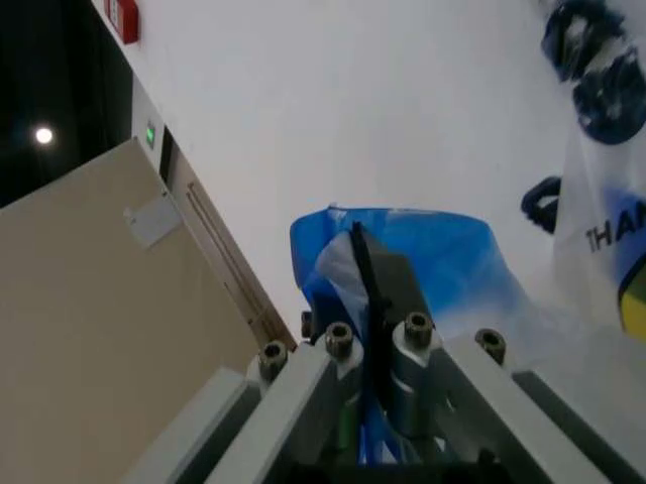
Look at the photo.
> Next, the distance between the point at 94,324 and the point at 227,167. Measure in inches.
56.7 in
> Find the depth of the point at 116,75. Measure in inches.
128.7 in
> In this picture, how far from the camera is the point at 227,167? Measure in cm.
80.2 cm
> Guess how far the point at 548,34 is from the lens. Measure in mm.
324 mm
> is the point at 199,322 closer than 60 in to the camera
no
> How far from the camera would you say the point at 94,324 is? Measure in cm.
174.5 cm
